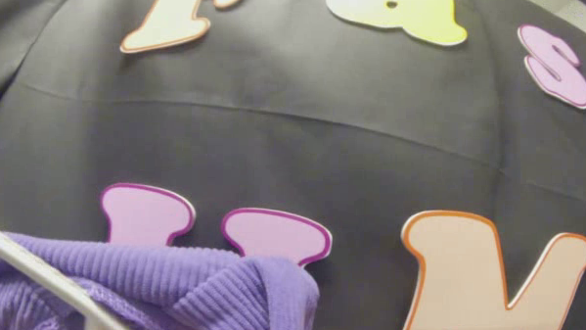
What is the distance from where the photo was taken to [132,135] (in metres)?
0.417

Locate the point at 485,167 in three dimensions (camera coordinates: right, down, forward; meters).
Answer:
(0.261, -0.006, 0.370)

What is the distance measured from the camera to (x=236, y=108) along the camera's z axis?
41.6cm

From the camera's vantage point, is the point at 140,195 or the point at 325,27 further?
the point at 325,27

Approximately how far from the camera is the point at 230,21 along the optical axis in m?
0.488

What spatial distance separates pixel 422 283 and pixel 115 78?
0.574 meters

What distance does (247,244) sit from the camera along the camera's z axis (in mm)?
346

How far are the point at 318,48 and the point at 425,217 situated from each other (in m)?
0.317

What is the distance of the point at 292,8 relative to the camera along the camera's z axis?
1.627ft

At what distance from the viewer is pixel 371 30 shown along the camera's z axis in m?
0.471

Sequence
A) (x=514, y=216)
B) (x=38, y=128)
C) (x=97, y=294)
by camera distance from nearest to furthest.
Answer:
(x=97, y=294) < (x=514, y=216) < (x=38, y=128)

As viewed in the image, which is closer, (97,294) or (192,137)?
(97,294)

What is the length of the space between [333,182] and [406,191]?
0.091 metres

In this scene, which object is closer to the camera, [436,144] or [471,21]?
[436,144]

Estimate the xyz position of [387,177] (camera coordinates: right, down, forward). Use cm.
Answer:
(11.6, 1.5, 37.1)

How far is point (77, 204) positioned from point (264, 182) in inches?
11.08

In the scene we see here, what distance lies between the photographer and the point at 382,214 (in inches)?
13.98

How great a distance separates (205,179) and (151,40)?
33.3 cm

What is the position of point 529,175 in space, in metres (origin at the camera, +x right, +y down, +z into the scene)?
(0.347, 0.000, 0.366)

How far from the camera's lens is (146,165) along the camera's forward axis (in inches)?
15.61

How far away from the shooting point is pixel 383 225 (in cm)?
35.1

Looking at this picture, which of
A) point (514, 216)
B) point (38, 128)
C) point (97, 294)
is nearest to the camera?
point (97, 294)

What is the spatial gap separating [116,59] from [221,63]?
0.705 ft
